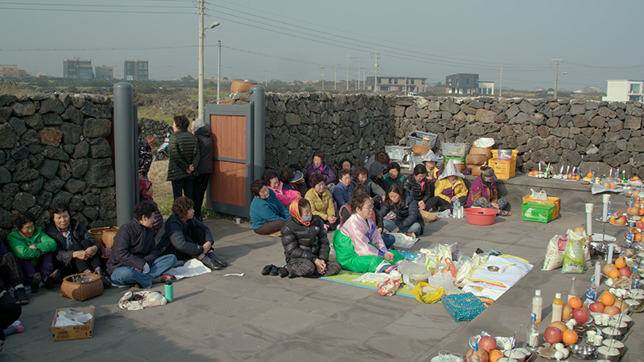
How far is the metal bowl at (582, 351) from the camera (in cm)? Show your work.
Edge pixels: (570, 351), (596, 352)
Physical size: about 19.7 cm
Size in the image = sqrt((596 - 570)^2 + (352 - 351)^2) = 26 px
Focal length: about 530 px
Depth = focal length * physical size / size in the image = 530 * 19.7 / 26 = 401.6 cm
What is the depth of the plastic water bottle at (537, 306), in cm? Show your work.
Edge pixels: (537, 289), (536, 322)
Physical size: about 28.8 cm
Size in the image = sqrt((537 - 536)^2 + (322 - 289)^2) = 33 px
Depth = focal length * physical size / size in the image = 530 * 28.8 / 33 = 462.5 cm
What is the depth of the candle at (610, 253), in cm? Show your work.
Edge pixels: (612, 243), (609, 263)
Physical size: about 23.0 cm
Size in the image = sqrt((612 - 609)^2 + (263 - 243)^2) = 20 px
Depth = focal length * physical size / size in the image = 530 * 23.0 / 20 = 609.5 cm
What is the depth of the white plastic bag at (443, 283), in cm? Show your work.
Edge pixels: (428, 278), (462, 291)
Physical size: about 41.1 cm
Size in the image = sqrt((462 - 428)^2 + (291 - 278)^2) = 36 px
Depth = focal length * physical size / size in the image = 530 * 41.1 / 36 = 605.1 cm
